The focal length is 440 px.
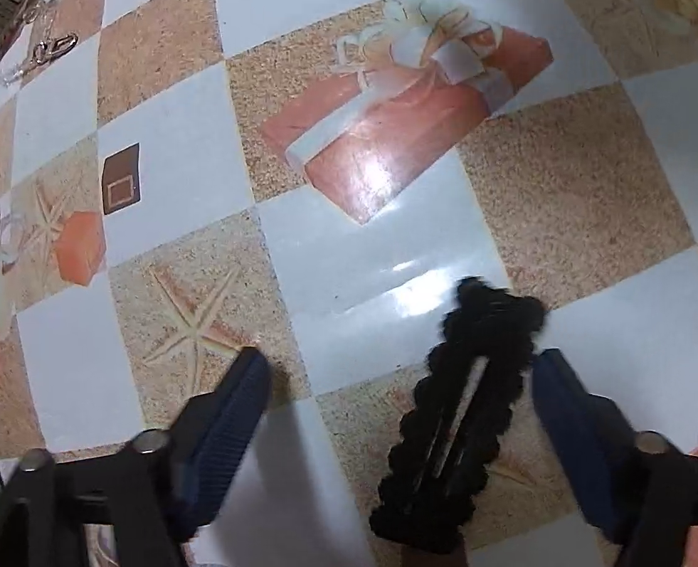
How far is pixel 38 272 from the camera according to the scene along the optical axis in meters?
0.160

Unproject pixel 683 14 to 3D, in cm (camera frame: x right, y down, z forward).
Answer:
(13.8, -11.0, 11.7)

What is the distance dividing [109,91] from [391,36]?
0.127 m

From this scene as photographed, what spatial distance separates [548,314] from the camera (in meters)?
0.119

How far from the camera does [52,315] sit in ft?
0.511

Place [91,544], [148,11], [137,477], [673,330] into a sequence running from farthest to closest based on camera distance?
[148,11]
[91,544]
[673,330]
[137,477]

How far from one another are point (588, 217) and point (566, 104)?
0.040m

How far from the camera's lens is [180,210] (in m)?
0.147

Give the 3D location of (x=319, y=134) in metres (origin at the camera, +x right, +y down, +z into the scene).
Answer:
(-0.011, -0.049, 0.140)

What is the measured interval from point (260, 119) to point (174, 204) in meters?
0.043

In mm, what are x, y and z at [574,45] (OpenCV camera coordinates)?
(80, -85, 126)

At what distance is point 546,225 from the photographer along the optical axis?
12.3 centimetres

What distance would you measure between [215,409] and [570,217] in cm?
11.2

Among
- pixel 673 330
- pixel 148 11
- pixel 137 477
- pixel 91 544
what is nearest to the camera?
pixel 137 477

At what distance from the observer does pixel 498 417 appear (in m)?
0.115

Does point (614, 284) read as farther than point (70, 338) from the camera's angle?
No

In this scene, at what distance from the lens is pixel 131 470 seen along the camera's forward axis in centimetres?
7.0

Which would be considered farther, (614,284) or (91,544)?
(91,544)

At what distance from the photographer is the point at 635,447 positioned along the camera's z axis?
6.7cm

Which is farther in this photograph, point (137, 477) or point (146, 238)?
point (146, 238)

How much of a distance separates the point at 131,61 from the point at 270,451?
17.0 centimetres

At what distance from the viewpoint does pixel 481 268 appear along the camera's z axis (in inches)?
4.93

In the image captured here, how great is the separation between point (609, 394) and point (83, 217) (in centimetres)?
20.2
